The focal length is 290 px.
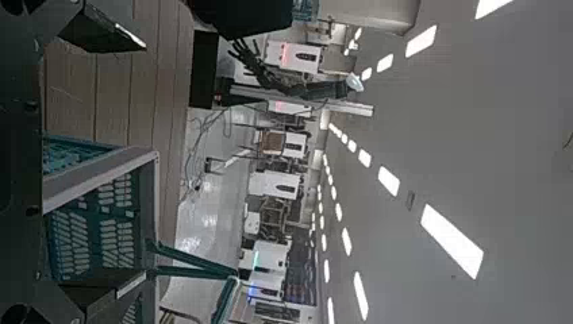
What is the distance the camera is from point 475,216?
2654mm

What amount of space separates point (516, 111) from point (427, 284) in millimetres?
1940

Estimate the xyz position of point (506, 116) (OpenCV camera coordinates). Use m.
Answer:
(1.862, -0.418, 2.487)

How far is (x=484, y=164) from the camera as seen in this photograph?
2643 millimetres

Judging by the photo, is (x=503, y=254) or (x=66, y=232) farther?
(x=503, y=254)

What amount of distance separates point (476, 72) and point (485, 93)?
32.2 cm

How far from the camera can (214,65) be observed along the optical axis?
217.0cm

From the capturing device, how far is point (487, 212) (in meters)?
2.517

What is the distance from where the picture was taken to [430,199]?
3438mm

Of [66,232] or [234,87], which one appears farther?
[234,87]

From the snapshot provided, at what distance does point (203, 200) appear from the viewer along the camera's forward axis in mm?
3383

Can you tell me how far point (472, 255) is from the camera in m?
2.564

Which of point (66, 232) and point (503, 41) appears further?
point (503, 41)

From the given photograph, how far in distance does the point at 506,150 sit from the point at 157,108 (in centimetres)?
276.4

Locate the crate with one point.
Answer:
(95, 223)

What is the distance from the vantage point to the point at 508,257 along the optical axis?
220.7 cm

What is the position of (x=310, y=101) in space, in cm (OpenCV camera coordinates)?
(16.6, -48.6, 224.1)

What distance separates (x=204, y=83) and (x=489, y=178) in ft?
8.292
